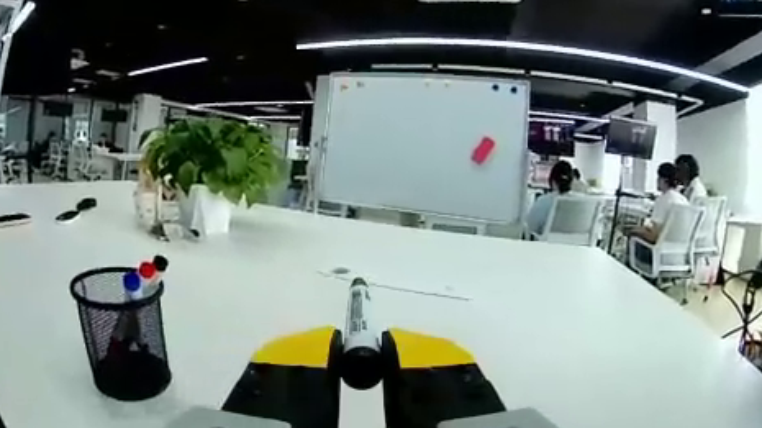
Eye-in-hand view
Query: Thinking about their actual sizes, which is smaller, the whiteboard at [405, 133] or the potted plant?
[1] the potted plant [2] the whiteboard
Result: [1]
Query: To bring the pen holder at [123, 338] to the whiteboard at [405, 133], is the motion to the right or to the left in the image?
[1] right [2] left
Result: [1]
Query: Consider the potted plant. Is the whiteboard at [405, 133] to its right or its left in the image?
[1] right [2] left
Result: [1]
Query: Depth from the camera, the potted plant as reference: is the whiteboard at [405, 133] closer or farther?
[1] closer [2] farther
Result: [2]
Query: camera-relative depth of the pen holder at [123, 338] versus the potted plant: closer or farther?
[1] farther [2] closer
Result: [2]
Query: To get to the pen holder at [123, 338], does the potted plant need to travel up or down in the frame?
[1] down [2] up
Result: [1]
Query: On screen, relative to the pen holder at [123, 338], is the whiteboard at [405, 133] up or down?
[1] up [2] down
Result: [1]
